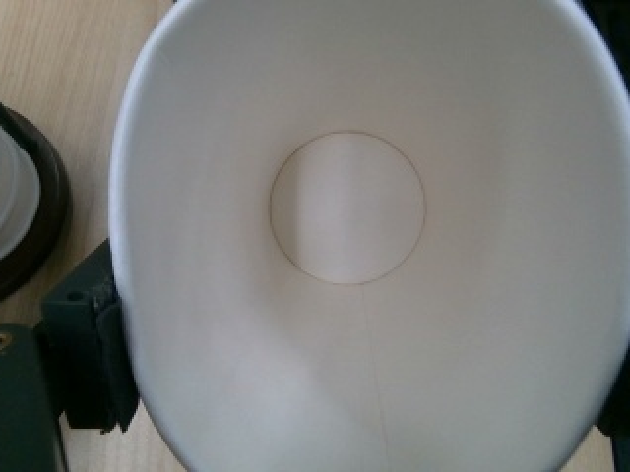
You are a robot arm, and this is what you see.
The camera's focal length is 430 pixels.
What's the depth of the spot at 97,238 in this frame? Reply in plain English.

In camera coordinates, the spot at 97,238 has a depth of 19.8 centimeters.

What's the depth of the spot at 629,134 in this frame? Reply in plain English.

In camera coordinates, the spot at 629,134 has a depth of 6.5 centimeters.

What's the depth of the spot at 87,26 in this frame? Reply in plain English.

In camera coordinates, the spot at 87,26 has a depth of 22.9 centimeters.

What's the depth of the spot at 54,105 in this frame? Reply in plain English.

In camera coordinates, the spot at 54,105 has a depth of 21.5 centimeters.

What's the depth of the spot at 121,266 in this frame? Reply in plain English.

In camera coordinates, the spot at 121,266 has a depth of 6.8 centimeters.

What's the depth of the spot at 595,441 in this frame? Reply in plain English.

In camera coordinates, the spot at 595,441 has a depth of 19.8 centimeters.

